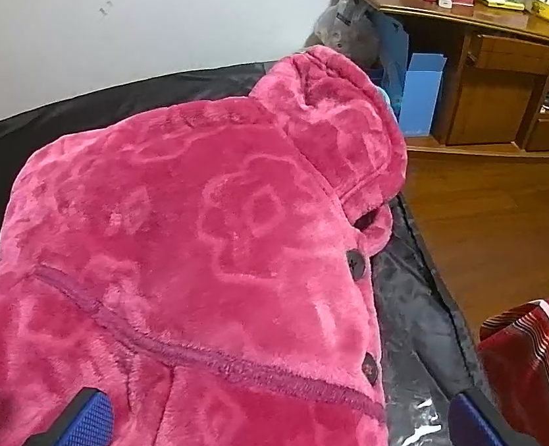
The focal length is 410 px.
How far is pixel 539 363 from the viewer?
1.872 feet

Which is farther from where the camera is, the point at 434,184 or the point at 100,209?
the point at 434,184

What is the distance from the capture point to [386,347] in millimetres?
275

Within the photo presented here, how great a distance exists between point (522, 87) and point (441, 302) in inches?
61.28

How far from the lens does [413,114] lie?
1519mm

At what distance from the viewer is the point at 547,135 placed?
5.151ft

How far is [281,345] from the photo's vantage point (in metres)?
0.19

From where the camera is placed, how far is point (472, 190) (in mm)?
1454

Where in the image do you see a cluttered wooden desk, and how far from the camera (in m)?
(501, 18), 1.245 m

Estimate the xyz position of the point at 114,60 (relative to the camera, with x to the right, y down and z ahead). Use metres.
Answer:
(-0.656, -0.688, 1.521)

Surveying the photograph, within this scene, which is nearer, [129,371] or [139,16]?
[129,371]

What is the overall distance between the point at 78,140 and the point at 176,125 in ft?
0.26

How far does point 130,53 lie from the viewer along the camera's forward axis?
1.52 m

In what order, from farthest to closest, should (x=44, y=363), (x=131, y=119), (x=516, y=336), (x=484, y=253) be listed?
(x=484, y=253)
(x=516, y=336)
(x=131, y=119)
(x=44, y=363)

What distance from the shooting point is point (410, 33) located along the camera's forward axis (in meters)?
1.36

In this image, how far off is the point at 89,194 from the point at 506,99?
5.517 feet

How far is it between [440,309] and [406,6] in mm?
1233

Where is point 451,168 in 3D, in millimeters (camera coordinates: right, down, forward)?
(706, -233, 1538)
